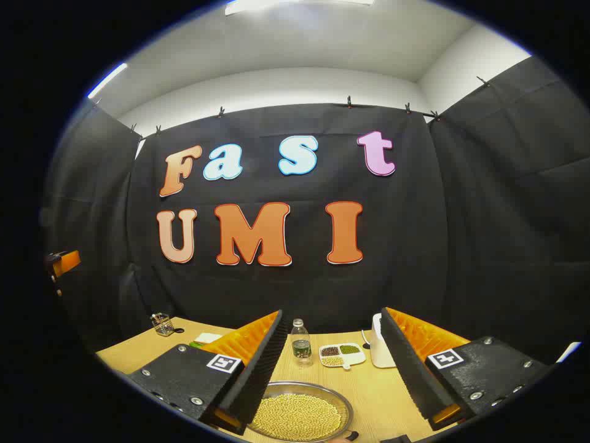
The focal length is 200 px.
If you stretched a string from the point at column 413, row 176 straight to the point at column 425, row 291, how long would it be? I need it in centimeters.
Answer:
64.4 centimeters
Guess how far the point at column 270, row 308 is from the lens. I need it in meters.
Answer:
0.806 meters
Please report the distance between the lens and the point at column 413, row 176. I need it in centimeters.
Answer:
81.8 centimeters
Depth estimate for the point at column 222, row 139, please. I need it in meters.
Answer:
0.950 meters
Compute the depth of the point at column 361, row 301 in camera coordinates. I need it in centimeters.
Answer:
77.9 centimeters
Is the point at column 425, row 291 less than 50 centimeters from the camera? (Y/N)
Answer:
N
